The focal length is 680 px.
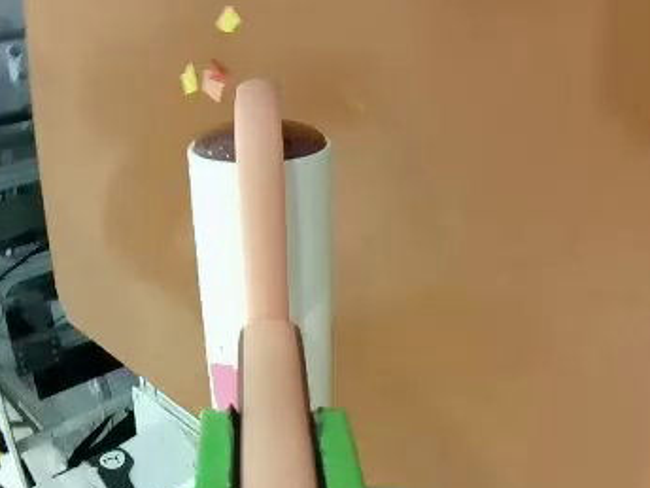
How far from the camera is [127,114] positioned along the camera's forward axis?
68.5 centimetres

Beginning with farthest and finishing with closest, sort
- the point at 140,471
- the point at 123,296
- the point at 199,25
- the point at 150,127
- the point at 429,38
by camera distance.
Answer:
the point at 140,471, the point at 123,296, the point at 150,127, the point at 199,25, the point at 429,38

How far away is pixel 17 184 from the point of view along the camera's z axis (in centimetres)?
179.3

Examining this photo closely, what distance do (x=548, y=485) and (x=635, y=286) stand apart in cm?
15.1

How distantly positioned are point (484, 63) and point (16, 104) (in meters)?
1.963

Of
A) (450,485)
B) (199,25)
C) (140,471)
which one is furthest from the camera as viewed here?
(140,471)

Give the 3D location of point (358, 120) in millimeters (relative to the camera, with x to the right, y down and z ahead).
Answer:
(23, -85, 464)

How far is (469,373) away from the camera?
1.454 feet

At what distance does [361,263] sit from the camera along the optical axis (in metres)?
0.495

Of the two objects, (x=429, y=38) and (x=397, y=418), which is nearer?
(x=429, y=38)

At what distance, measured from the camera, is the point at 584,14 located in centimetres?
33.2

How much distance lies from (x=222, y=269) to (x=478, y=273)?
0.264m

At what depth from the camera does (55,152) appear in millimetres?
843

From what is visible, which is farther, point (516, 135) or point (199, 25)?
point (199, 25)

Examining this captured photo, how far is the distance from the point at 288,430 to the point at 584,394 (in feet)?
0.989

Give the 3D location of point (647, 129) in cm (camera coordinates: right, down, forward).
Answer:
(16.5, -6.1, 32.3)

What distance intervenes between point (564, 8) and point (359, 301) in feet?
0.843

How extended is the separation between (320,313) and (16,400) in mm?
2018

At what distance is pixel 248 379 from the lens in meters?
0.151

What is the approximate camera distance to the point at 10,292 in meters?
1.932

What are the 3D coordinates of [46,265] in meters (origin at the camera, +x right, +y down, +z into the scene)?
(-0.797, 0.054, 1.859)

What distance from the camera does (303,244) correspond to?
0.615 feet

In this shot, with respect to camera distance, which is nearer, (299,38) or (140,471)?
(299,38)
